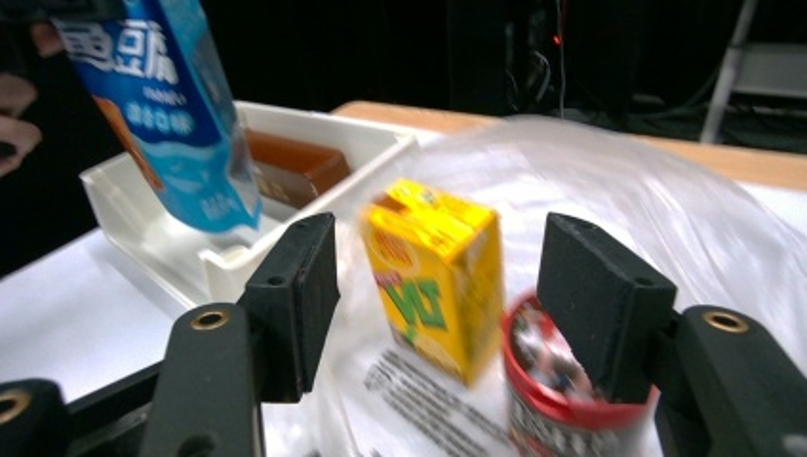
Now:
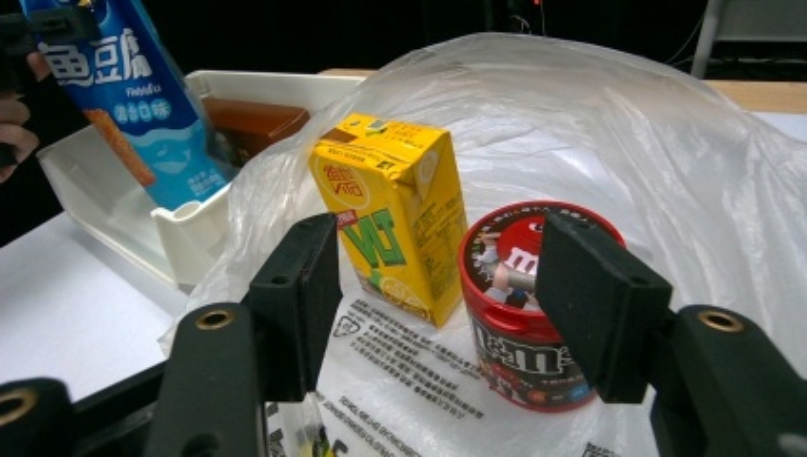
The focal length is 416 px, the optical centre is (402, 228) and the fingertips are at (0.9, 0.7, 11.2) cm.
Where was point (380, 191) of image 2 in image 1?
[429, 263]
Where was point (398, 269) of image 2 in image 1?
[437, 332]
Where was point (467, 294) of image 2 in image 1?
[509, 370]
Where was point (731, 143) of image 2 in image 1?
[768, 248]
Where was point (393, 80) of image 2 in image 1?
[442, 152]
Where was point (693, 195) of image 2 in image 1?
[728, 291]
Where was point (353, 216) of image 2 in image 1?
[396, 277]
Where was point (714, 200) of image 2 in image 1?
[750, 301]
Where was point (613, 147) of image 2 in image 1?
[648, 230]
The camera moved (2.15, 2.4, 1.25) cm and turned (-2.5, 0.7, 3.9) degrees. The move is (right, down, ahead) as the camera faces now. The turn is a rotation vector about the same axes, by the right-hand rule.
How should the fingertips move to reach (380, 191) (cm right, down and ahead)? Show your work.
Match in image 1: (429, 263)
Lens distortion: small
Corrected for the turn = (429, 263) rotated by (2.5, -0.7, -3.9) degrees = (426, 243)
Shift in y = 243 − 191 = 52 px
Pixels from centre = 243 − 228 = 15 px
Depth = (focal length × move down − pixels from centre × move ahead) / shift = (416 × 2.4 − 15 × 1.25) / 52 = (998.4 − 18.75) / 52 = 979.65 / 52 = 18.8 cm
Right of the camera = (x − centre x) × depth / focal length = (380 − 402) × 18.8 / 416 = -1.0 cm
Down from the camera = (y − centre y) × depth / focal length = (191 − 228) × 18.8 / 416 = -1.7 cm
From the fingertips = (right, down, depth) − fingertips = (-1.0, -1.7, 18.8) − (0.9, 0.7, 11.2) = (-1.9, -2.4, 7.6) cm
Between the fingers? no
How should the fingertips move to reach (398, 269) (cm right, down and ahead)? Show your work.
Match in image 1: (437, 332)
Lens distortion: small
Corrected for the turn = (437, 332) rotated by (2.5, -0.7, -3.9) degrees = (438, 310)
Shift in y = 310 − 269 = 41 px
Pixels from centre = 310 − 228 = 82 px
Depth = (focal length × move down − pixels from centre × move ahead) / shift = (416 × 2.4 − 82 × 1.25) / 41 = (998.4 − 102.5) / 41 = 895.9 / 41 = 21.9 cm
Right of the camera = (x − centre x) × depth / focal length = (398 − 402) × 21.9 / 416 = -0.2 cm
Down from the camera = (y − centre y) × depth / focal length = (269 − 228) × 21.9 / 416 = 2.2 cm
From the fingertips = (right, down, depth) − fingertips = (-0.2, 2.2, 21.9) − (0.9, 0.7, 11.2) = (-1.1, 1.5, 10.7) cm
Between the fingers? no
